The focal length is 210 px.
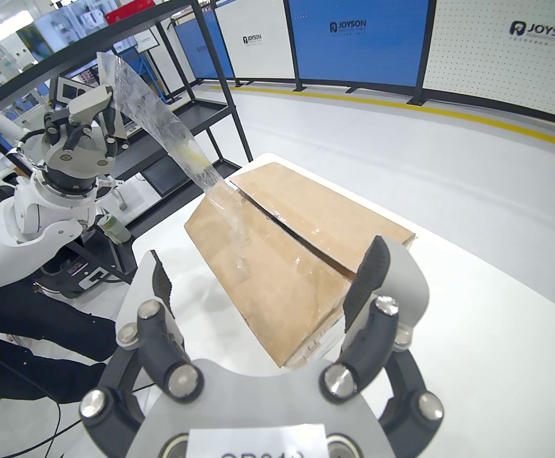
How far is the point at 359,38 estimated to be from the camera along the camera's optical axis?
69.41 inches

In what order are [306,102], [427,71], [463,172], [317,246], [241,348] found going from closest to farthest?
1. [317,246]
2. [241,348]
3. [463,172]
4. [427,71]
5. [306,102]

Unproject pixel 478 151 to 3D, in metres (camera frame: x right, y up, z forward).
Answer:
(1.367, 0.527, 1.285)

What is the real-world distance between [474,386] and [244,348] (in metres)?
0.365

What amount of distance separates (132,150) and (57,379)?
0.848m

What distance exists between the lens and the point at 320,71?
225.1 centimetres

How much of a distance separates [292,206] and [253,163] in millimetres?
478

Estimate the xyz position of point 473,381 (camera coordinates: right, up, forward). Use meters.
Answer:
(0.296, -0.220, 0.282)

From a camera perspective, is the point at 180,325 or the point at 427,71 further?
the point at 427,71

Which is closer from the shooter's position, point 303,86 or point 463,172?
point 463,172

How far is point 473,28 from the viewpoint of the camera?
1.208 metres

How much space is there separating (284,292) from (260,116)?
2.461 m

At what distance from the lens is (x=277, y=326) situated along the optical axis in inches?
9.55

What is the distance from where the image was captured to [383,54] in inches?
68.24

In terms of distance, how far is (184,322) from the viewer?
17.90 inches

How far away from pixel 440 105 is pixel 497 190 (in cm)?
105.4

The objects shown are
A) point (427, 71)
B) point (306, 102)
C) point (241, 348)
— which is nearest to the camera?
point (241, 348)

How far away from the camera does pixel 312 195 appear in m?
0.356

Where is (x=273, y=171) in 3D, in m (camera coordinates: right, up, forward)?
(0.003, 0.118, 0.427)

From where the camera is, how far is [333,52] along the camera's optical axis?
2.006m

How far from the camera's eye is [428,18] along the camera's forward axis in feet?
4.427

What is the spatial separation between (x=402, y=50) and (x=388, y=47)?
0.422ft
